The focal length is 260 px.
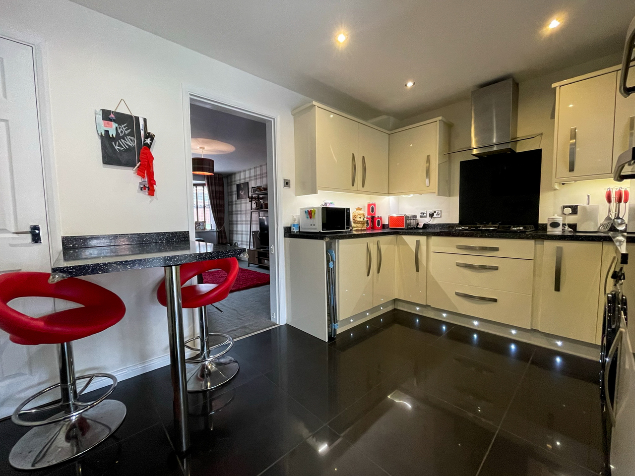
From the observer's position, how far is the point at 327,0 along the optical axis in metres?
1.55

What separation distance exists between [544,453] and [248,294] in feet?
10.9

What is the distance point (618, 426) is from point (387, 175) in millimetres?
2792

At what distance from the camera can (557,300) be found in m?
2.00

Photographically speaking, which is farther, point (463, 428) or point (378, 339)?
point (378, 339)

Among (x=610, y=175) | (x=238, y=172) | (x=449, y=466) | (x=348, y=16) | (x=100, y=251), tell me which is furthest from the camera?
(x=238, y=172)

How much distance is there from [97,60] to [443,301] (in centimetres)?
336

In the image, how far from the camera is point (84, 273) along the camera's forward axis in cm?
92

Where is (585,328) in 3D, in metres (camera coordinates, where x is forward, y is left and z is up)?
(1.90, -1.98, -0.67)

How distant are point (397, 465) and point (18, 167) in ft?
8.21

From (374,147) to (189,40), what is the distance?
80.9 inches

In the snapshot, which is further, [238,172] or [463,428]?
[238,172]

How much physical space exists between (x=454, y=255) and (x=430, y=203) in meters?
0.97

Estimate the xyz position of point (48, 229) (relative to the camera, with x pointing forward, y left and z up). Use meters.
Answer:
(1.53, 1.60, 0.05)

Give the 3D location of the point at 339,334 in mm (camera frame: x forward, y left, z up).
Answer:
(2447, -210, -923)

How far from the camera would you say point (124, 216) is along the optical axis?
1756mm

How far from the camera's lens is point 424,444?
4.08 feet

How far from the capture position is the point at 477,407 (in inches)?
57.8

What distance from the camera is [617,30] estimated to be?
72.2 inches

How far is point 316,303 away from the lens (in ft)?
7.65

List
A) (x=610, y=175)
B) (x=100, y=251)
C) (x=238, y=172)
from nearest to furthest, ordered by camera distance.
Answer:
(x=100, y=251), (x=610, y=175), (x=238, y=172)

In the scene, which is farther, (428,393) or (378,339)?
(378,339)

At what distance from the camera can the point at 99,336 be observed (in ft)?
5.56
